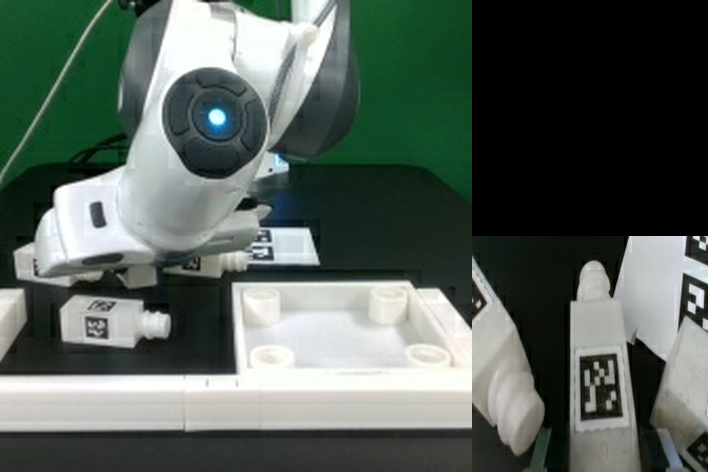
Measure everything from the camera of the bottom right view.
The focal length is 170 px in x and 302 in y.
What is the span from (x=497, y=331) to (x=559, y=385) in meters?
0.04

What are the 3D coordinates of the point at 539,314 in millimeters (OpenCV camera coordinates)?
(-41, -17, 133)

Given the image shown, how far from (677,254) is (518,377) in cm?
14.9

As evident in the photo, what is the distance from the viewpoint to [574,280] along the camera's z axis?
14.5 centimetres

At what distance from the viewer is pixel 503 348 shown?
3.54 inches

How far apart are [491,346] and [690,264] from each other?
16.2 cm

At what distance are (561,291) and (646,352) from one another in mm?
75

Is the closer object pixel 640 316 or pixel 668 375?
pixel 668 375

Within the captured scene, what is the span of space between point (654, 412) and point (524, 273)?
124 millimetres

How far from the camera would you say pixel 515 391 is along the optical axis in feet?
0.28

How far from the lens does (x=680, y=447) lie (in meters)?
0.09

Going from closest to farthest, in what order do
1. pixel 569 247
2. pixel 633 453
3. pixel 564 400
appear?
1. pixel 633 453
2. pixel 564 400
3. pixel 569 247

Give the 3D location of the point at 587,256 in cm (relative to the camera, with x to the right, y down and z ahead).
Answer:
(-0.4, -5.0, 15.5)

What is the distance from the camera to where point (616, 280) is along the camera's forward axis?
0.477ft

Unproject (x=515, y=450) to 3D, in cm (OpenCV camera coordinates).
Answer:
(-3.9, 2.8, 8.5)

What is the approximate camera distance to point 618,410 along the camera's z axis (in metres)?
0.07

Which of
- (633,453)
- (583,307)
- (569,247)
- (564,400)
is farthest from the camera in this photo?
(569,247)

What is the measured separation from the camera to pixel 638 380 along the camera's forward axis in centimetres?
11.6

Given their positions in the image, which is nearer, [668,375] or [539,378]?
[668,375]

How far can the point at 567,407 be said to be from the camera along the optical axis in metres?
0.11

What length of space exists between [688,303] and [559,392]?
0.362 feet

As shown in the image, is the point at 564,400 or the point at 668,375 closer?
the point at 668,375

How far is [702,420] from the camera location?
7.6 cm
